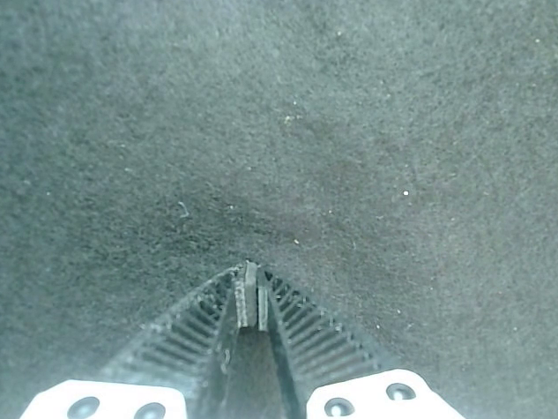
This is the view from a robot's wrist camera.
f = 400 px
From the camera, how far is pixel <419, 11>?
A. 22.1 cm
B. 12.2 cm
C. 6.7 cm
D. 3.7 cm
B. 12.2 cm
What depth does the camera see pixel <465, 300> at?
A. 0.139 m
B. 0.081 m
A. 0.139 m
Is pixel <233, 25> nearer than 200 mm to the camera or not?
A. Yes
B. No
A. Yes
